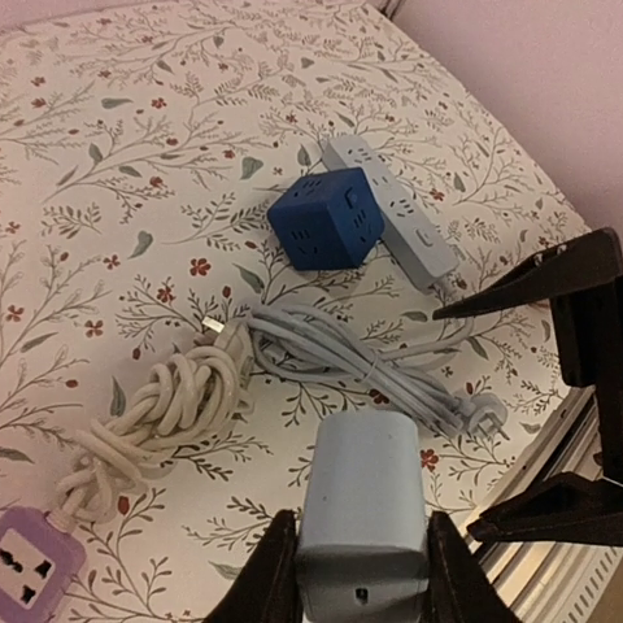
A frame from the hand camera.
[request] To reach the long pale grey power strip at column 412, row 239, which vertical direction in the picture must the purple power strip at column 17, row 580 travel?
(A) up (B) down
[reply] A
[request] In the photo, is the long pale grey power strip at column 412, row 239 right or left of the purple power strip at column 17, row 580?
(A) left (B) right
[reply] B
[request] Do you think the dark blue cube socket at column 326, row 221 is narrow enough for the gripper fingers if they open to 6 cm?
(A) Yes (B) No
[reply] B
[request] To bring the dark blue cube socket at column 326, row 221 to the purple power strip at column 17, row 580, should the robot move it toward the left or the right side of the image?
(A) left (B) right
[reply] A
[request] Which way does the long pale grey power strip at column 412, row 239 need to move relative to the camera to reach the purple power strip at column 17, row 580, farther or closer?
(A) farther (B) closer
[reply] B
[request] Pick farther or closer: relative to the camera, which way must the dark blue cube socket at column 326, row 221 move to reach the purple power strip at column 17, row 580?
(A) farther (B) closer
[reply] B
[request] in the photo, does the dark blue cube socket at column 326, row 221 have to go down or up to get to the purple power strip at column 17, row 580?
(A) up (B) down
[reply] B
